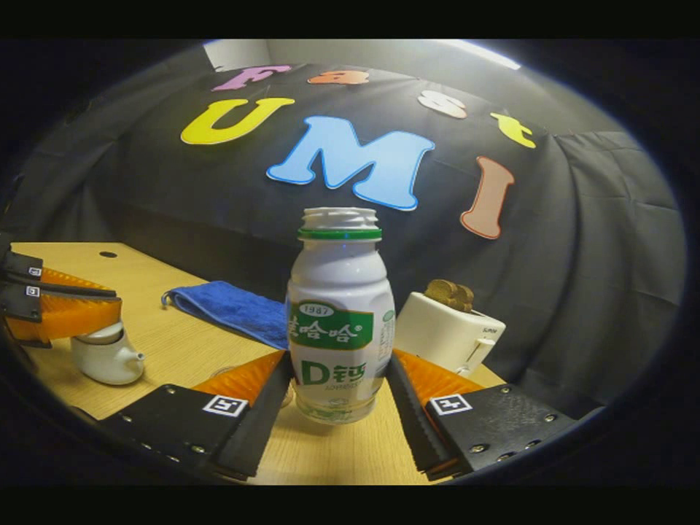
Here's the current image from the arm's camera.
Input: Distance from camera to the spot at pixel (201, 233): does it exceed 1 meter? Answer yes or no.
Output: No
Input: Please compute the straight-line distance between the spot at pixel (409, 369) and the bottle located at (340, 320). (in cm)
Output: 5.9 centimeters
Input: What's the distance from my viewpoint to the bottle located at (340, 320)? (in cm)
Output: 9.6 centimeters
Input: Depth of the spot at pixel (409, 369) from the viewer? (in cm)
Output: 11.1 centimeters
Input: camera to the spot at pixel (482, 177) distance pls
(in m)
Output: 0.488 meters
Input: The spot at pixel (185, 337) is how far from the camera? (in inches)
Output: 8.7 inches
